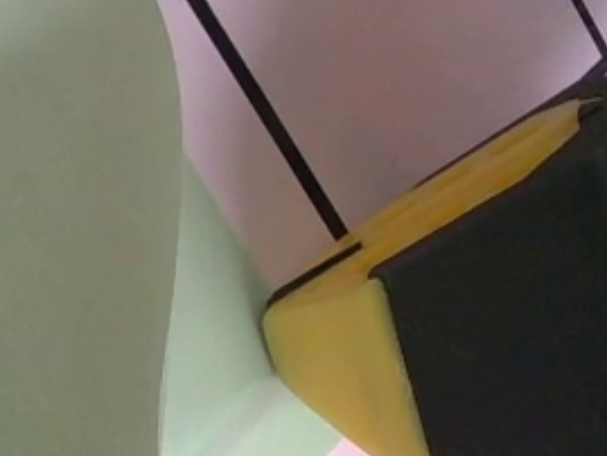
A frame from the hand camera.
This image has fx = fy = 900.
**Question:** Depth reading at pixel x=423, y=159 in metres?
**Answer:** The camera is 0.197 metres from pixel x=423, y=159.

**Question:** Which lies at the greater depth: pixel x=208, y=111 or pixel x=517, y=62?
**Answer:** Pixel x=517, y=62, by depth.

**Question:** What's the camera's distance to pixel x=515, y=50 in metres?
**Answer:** Somewhere near 0.221 metres.

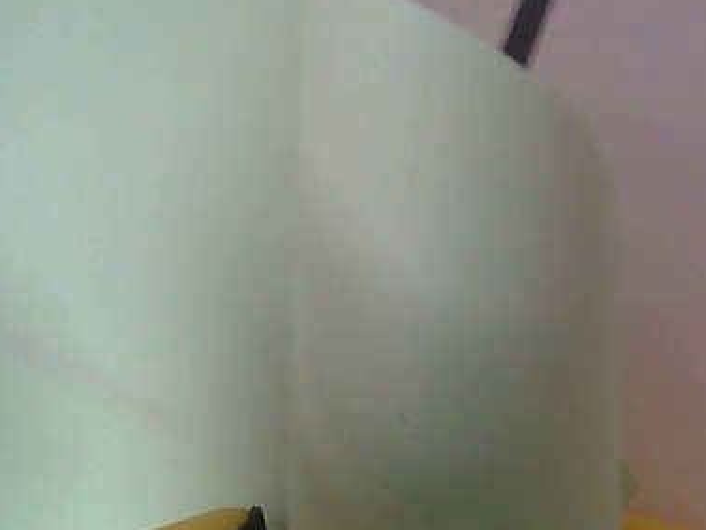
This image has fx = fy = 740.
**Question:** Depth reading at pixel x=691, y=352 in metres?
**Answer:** The camera is 0.087 metres from pixel x=691, y=352.

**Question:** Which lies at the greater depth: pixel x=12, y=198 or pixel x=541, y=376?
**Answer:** Pixel x=12, y=198, by depth.

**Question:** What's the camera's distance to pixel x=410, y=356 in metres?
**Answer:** Somewhere near 0.071 metres.

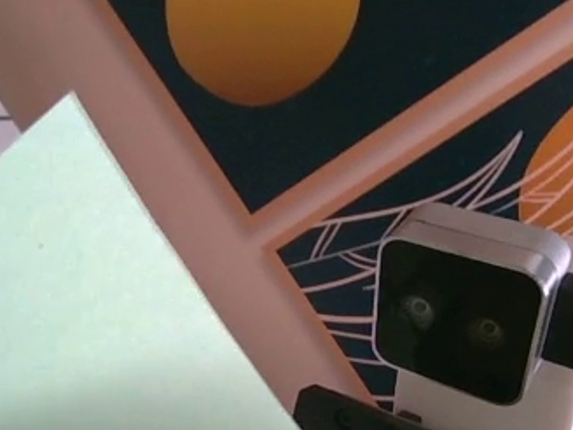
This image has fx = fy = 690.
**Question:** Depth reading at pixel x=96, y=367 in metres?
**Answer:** The camera is 0.089 metres from pixel x=96, y=367.

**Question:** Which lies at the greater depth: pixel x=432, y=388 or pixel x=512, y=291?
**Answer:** Pixel x=432, y=388, by depth.

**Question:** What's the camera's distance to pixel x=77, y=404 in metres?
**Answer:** Somewhere near 0.087 metres.

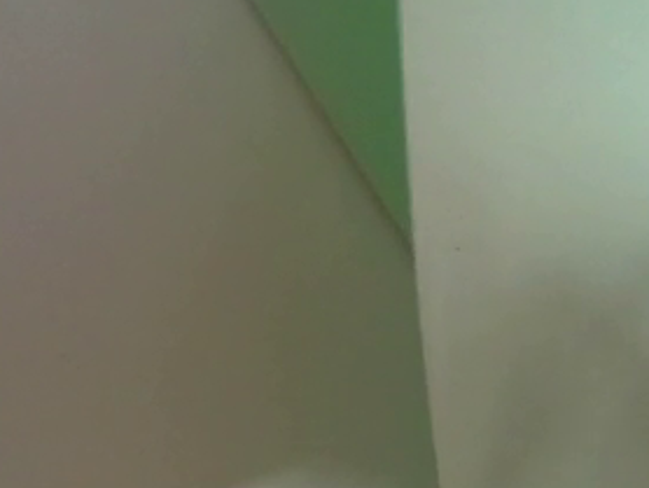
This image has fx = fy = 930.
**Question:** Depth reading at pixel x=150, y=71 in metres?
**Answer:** The camera is 0.093 metres from pixel x=150, y=71.

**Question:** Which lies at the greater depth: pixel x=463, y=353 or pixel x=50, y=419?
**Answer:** Pixel x=463, y=353, by depth.

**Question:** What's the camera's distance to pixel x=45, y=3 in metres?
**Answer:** Somewhere near 0.086 metres.

